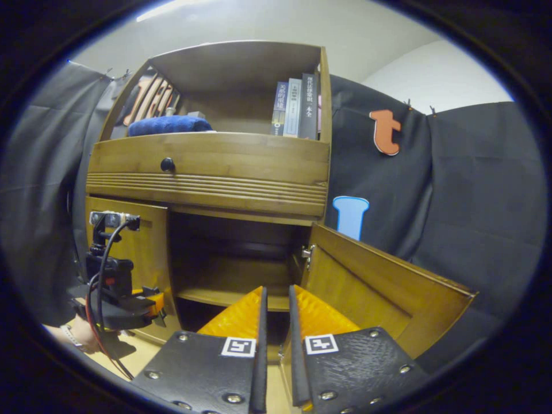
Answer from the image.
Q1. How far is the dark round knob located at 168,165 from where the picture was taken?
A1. The dark round knob located at 168,165 sits about 266 mm away.

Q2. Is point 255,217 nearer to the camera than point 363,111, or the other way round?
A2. Looks like point 255,217.

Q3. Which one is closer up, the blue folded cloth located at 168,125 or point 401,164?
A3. That's the blue folded cloth located at 168,125.

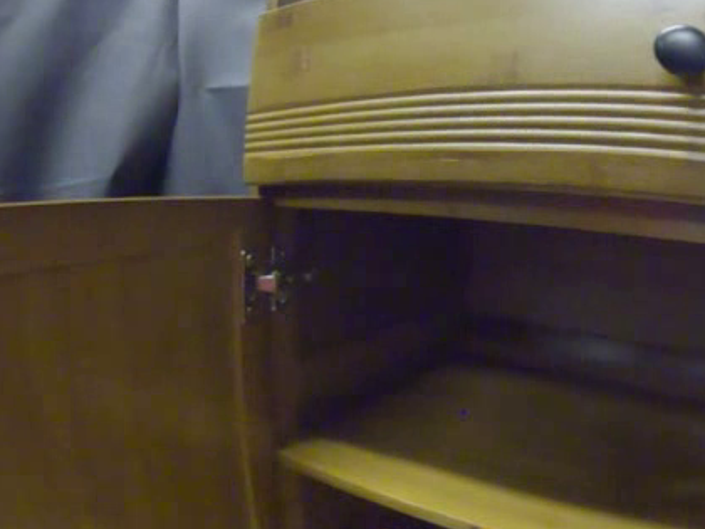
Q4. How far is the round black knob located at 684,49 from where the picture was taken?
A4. The round black knob located at 684,49 sits about 174 mm away.

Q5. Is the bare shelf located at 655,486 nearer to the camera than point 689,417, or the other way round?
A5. Looks like the bare shelf located at 655,486.

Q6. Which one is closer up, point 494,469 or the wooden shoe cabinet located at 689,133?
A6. That's the wooden shoe cabinet located at 689,133.

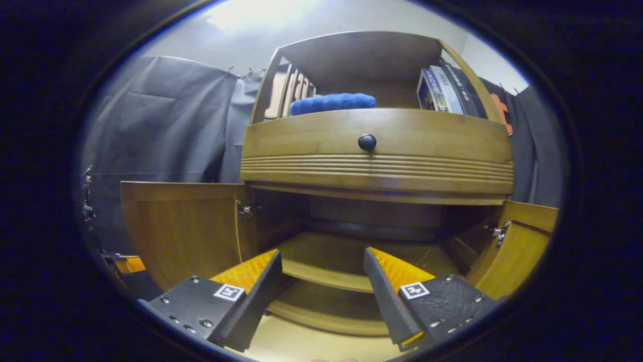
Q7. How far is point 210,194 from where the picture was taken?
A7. Point 210,194 sits about 259 mm away.

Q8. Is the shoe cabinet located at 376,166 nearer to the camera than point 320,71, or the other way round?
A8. Looks like the shoe cabinet located at 376,166.

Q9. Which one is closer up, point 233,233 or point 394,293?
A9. That's point 394,293.

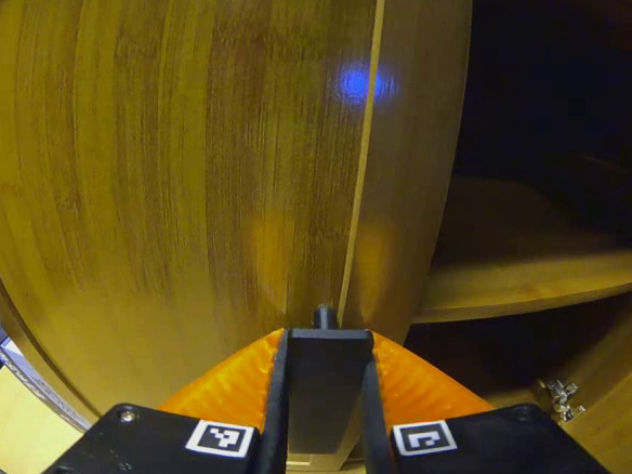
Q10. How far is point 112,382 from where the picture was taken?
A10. Point 112,382 sits about 196 mm away.

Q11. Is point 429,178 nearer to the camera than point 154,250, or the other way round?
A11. Looks like point 429,178.

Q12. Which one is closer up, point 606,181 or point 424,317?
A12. That's point 424,317.

